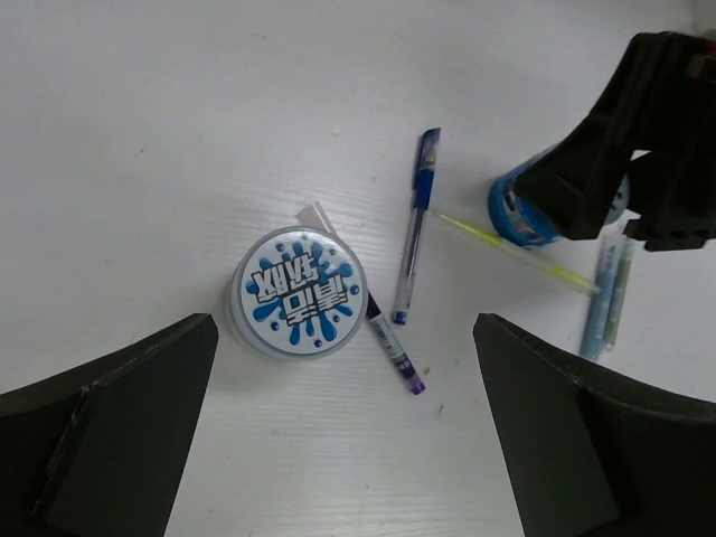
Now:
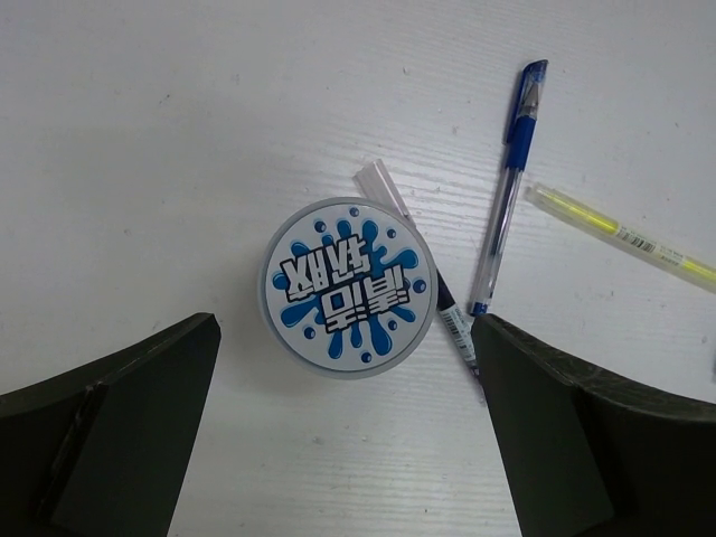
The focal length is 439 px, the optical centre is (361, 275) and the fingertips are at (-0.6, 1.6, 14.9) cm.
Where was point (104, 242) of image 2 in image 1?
[85, 269]
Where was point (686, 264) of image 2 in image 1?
[552, 269]
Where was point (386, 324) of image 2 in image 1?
[331, 318]
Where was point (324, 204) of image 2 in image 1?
[281, 231]
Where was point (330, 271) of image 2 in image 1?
[288, 280]
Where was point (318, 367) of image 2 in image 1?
[282, 352]
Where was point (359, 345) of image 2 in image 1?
[312, 334]
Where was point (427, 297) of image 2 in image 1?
[361, 297]
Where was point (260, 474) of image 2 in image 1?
[225, 464]
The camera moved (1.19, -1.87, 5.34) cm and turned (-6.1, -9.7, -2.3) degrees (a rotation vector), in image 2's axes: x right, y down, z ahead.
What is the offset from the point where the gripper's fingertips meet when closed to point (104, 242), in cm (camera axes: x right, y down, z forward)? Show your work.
Match in image 1: (85, 269)
Lens distortion: small
Corrected for the turn = (85, 269) rotated by (6.1, 9.7, 2.3) degrees = (179, 216)
Parallax in x = 179 - 104 = 75 px
Pixels from centre = 179 - 361 = -182 px
Depth = (focal length × move right - pixels from centre × move ahead) / parallax = (439 × 1.19 - (-182) × 5.34) / 75 = (522.41 - (-971.88)) / 75 = 1494.29 / 75 = 19.9 cm
Right of the camera ≈ -11.8 cm
Down from the camera ≈ -1.5 cm
From the fingertips = (right, down, depth) - fingertips = (-11.8, -1.5, 19.9) - (-0.6, 1.6, 14.9) = (-11.2, -3.1, 5.0) cm
Would closing now pinch that exact spot? no
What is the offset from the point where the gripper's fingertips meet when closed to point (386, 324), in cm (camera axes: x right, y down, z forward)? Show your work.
Match in image 1: (331, 318)
Lens distortion: small
Corrected for the turn = (331, 318) rotated by (6.1, 9.7, 2.3) degrees = (405, 271)
Parallax in y = 271 - 324 = -53 px
Pixels from centre = 271 - 275 = -4 px
Depth = (focal length × move down - pixels from centre × move ahead) / parallax = (439 × (-1.87) - (-4) × 5.34) / (-53) = (-820.93 - (-21.36)) / (-53) = -799.57 / (-53) = 15.1 cm
Right of the camera = (x - centre x) × depth / focal length = (386 - 361) × 15.1 / 439 = 0.9 cm
Down from the camera = (y - centre y) × depth / focal length = (324 - 275) × 15.1 / 439 = 1.7 cm
From the fingertips = (right, down, depth) - fingertips = (0.9, 1.7, 15.1) - (-0.6, 1.6, 14.9) = (1.5, 0.1, 0.2) cm
Would closing now pinch that exact spot? yes
